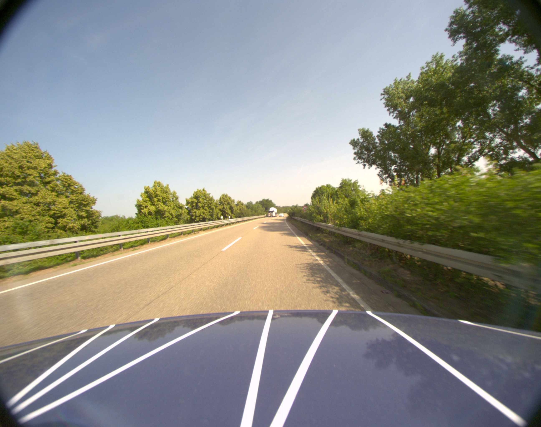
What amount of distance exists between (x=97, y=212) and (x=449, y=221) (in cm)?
2374

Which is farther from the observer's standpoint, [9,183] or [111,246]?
[9,183]

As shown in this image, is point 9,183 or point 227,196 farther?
point 227,196

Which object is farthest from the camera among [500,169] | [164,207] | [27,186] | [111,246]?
[164,207]

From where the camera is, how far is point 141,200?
1084 inches

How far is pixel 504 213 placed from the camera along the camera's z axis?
2327 mm

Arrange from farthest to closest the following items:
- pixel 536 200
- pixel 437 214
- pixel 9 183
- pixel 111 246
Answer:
1. pixel 9 183
2. pixel 111 246
3. pixel 437 214
4. pixel 536 200

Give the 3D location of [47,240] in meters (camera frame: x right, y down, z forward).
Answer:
(-13.83, 1.55, 11.72)

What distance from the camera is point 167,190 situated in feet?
98.6

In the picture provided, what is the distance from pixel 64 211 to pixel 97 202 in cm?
323

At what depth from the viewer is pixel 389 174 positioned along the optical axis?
34253mm

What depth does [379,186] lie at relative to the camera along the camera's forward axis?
5.69 m

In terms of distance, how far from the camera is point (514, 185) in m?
2.76

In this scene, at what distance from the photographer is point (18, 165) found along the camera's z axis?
14006 millimetres

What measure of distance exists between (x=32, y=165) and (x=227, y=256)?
2109 centimetres

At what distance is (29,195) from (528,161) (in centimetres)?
4045

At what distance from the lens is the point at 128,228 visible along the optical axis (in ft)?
56.4

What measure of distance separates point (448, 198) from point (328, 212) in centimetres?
781

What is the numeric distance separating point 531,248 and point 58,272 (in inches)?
448

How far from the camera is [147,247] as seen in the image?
10907mm

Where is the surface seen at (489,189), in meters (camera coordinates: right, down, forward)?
(3.45, -0.42, 3.01)

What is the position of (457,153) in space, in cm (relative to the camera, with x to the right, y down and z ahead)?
(2366, -792, 2414)

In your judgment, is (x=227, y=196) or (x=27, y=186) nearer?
(x=27, y=186)
